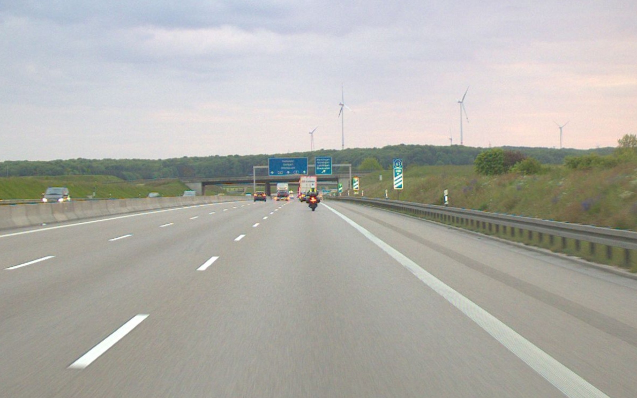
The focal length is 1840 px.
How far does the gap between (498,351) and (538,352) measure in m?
0.36

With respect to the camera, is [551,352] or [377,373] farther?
[551,352]

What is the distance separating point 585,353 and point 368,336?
8.61 feet

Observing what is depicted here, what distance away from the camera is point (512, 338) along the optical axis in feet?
60.1

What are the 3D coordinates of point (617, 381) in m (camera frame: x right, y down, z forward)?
(2.33, 1.41, 14.31)

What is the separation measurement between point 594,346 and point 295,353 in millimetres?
2944

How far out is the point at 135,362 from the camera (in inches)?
618

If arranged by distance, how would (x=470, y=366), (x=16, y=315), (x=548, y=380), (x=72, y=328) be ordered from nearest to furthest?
(x=548, y=380), (x=470, y=366), (x=72, y=328), (x=16, y=315)

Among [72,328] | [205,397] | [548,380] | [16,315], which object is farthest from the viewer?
[16,315]

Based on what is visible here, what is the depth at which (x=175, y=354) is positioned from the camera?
16382 mm

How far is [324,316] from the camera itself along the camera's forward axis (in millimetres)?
21172

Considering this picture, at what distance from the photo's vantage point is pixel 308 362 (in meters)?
15.7

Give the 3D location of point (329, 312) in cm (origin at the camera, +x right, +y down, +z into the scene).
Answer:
(13, 133, 2165)

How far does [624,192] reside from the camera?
52.5 m

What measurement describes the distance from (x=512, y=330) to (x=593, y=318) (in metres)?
2.04

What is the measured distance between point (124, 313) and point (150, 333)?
2792 mm

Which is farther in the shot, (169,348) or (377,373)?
(169,348)

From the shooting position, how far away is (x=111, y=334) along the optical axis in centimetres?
1841

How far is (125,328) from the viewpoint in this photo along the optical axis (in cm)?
1941

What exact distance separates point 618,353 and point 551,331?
2503 millimetres

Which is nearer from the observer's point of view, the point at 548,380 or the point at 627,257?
the point at 548,380

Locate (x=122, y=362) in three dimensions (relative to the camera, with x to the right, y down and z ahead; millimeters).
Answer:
(-1677, 1390, 15720)

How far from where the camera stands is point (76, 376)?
570 inches
